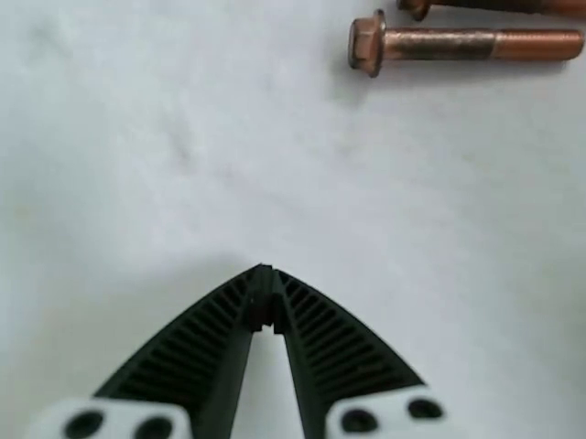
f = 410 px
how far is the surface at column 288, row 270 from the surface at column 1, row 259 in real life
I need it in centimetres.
Around 10.1 cm
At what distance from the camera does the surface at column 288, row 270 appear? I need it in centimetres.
Around 13.5 cm
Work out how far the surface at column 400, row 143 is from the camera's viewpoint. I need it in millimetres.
Around 137 mm
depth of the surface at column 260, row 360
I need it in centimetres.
Around 13.3 cm
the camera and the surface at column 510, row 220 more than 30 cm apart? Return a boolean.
False
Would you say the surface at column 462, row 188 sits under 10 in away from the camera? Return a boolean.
True
